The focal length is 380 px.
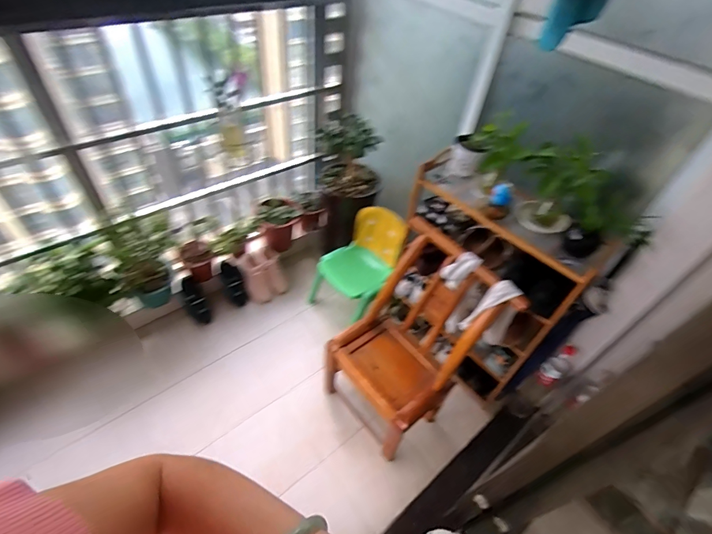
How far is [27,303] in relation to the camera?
1.328 metres

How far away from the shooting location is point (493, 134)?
1.120 meters

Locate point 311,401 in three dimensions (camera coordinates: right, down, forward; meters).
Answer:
(-0.178, 0.533, 1.493)

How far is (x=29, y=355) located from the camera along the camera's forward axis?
141.3cm

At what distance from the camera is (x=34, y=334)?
4.551 ft

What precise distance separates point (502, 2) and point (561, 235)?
0.685m

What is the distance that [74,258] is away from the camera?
52.16 inches

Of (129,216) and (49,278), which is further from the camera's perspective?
(129,216)

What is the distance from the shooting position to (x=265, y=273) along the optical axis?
1743mm

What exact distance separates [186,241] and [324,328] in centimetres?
70.9

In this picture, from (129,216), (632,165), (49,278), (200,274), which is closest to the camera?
(632,165)

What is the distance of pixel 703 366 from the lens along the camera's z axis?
44.3cm

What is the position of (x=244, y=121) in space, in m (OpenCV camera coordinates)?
(-0.451, -0.592, 1.526)

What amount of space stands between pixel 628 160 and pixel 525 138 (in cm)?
29.1

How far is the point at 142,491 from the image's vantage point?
1.047ft

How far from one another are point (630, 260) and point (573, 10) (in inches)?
27.16

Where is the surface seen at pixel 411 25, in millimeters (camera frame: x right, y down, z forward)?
(213, -925, 1437)

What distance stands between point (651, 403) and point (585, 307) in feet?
2.239

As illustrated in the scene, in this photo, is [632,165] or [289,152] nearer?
[632,165]

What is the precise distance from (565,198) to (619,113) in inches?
10.53

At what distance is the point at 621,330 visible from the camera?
1.116m

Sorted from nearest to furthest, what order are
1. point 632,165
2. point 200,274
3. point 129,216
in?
point 632,165, point 129,216, point 200,274

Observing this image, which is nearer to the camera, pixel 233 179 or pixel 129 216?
pixel 129 216
